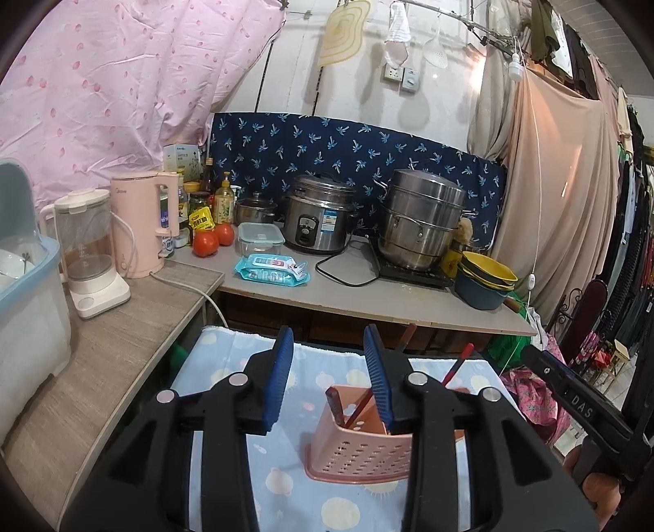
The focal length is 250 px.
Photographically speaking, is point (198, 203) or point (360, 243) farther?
point (360, 243)

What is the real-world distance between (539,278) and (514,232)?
362 millimetres

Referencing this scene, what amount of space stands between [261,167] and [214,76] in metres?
0.49

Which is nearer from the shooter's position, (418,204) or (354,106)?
(418,204)

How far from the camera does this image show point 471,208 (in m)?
1.02

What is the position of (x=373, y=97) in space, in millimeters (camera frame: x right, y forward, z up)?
(220, 1001, 810)

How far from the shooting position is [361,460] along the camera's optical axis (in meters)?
0.22

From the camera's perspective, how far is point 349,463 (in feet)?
0.73

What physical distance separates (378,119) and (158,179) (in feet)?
3.28

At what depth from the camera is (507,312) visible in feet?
2.57

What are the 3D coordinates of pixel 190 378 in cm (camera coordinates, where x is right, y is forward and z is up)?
(-22.6, 33.9, -18.6)

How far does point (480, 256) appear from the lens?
2.789 feet

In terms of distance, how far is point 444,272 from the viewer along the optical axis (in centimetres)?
88.4

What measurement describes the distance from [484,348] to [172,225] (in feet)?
3.74

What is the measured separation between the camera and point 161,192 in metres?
0.48

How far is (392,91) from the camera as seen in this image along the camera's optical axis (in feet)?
3.23

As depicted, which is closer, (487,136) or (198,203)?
(198,203)

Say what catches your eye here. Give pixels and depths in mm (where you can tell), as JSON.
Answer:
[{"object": "red chopstick", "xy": [459, 361], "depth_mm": 251}, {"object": "dark brown chopstick", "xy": [334, 404]}, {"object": "blue patterned cloth", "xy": [228, 360], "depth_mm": 400}, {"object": "pink utensil basket", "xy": [359, 454], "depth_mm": 211}]
